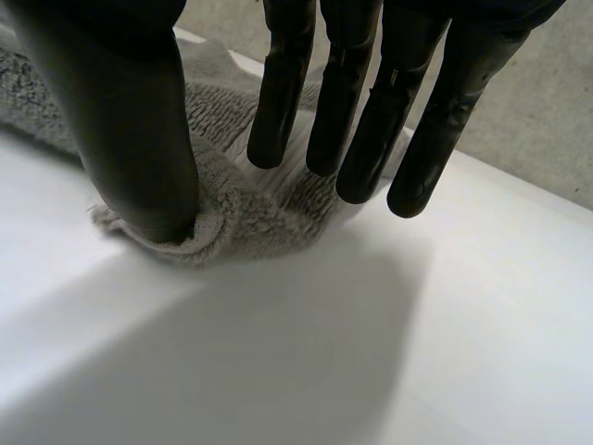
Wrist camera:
The surface at [553, 165] lies at roughly 52 centimeters from the camera.
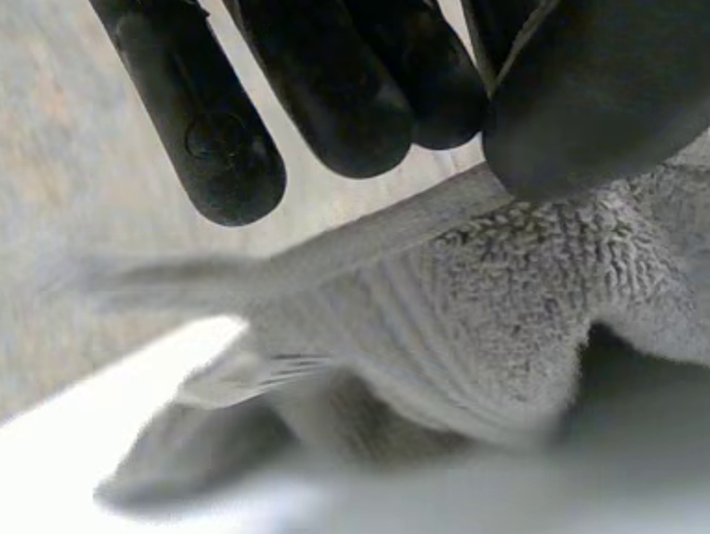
The surface at [88, 4] lies at roughly 54 centimeters from the camera.
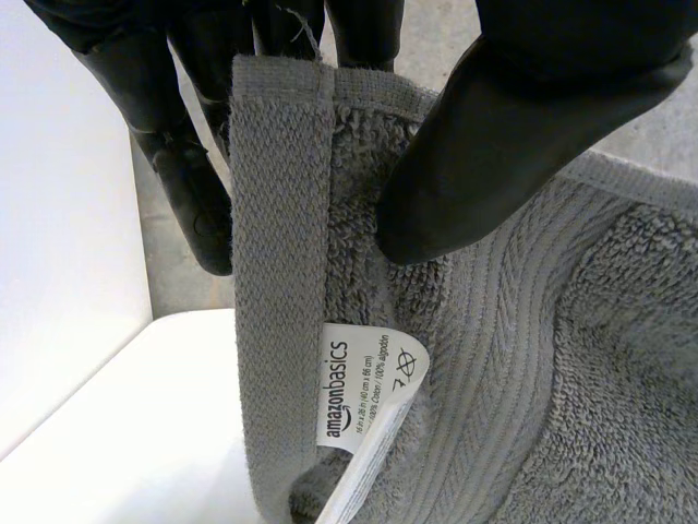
The surface at [674, 133] lies at roughly 65 centimeters from the camera.
